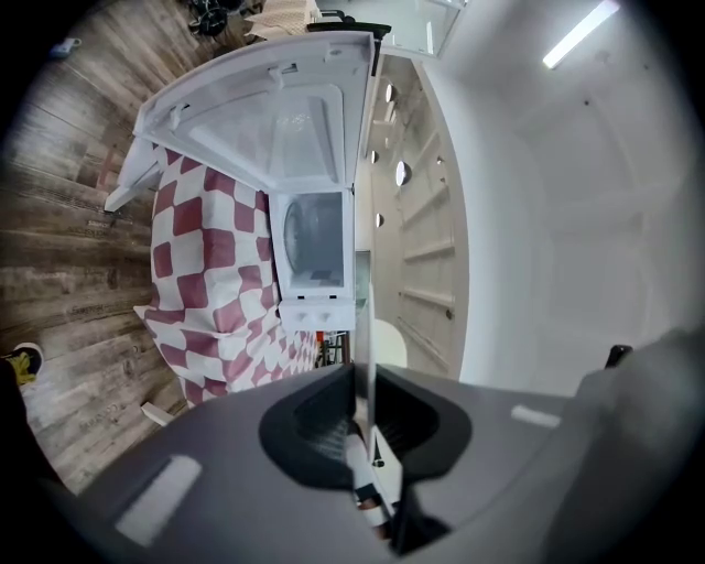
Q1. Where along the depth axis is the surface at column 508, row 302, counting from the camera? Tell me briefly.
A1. Around 147.1 cm.

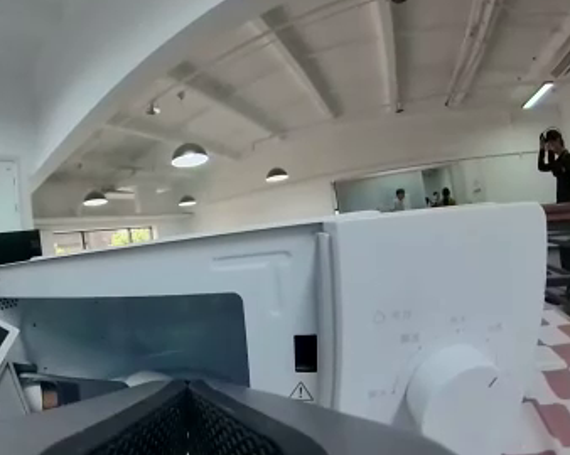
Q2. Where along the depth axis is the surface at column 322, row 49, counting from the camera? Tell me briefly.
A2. Around 349.8 cm.

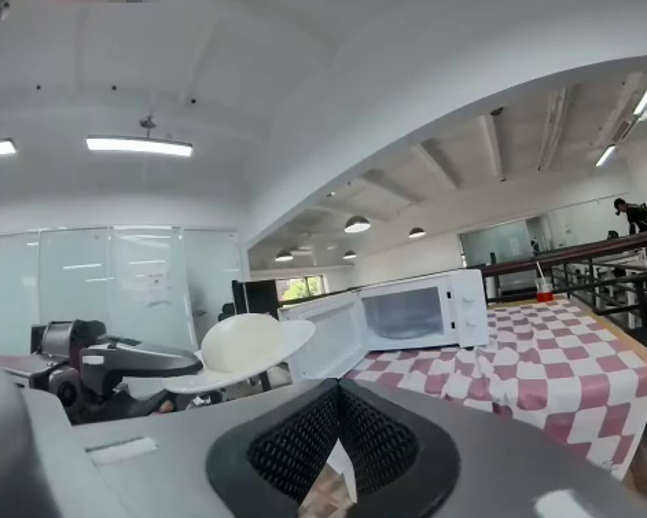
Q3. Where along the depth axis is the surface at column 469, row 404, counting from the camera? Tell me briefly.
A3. Around 32.6 cm.

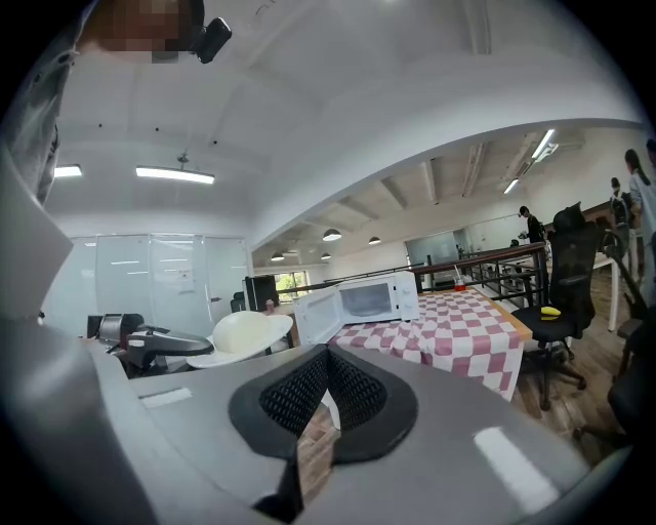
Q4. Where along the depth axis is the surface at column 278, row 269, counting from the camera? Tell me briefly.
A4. Around 551.7 cm.

